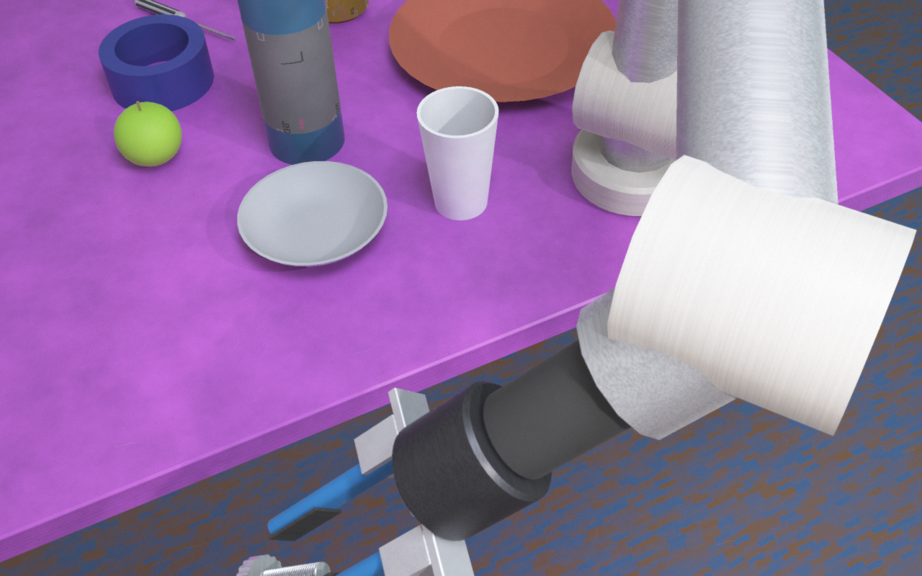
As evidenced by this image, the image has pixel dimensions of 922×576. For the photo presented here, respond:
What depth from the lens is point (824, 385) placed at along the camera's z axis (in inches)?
15.20

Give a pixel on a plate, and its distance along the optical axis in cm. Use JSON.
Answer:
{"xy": [498, 44], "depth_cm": 111.7}

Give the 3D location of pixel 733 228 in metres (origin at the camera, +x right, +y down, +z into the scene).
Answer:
(0.106, -0.023, 0.397)

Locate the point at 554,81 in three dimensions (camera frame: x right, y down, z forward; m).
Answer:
(0.097, -0.215, 1.059)

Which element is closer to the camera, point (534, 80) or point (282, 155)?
point (282, 155)

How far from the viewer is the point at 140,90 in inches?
40.79

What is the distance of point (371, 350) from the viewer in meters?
0.842

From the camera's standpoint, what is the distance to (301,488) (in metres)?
1.710

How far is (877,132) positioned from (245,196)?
0.617m

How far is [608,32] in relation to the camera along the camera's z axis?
90.2 cm

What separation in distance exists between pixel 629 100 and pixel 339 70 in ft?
1.209

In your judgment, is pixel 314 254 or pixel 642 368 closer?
pixel 642 368

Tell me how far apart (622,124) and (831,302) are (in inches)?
20.52

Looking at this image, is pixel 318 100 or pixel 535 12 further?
pixel 535 12

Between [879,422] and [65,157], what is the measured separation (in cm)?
139.3

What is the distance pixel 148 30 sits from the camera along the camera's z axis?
1.088 meters

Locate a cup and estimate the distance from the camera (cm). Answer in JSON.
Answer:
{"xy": [459, 155], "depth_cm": 87.1}

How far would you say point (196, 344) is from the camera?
85.1 centimetres

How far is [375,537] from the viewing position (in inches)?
64.80
